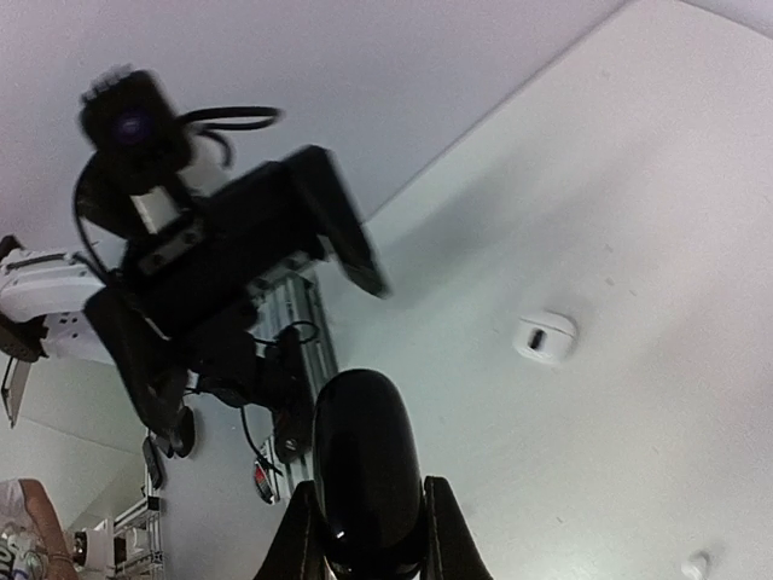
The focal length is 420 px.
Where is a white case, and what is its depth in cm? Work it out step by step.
Position in the image: (546, 337)
Edges: (537, 362), (553, 313)
Size in the image = √((553 − 537)² + (362 − 313)²) = 52 px
Real size ≈ 4.6 cm
Depth = focal length × real size / size in the image = 420 × 4.6 / 52 = 37.2 cm
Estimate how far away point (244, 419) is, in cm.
59.5
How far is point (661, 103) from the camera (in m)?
0.362
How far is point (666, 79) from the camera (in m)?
0.365
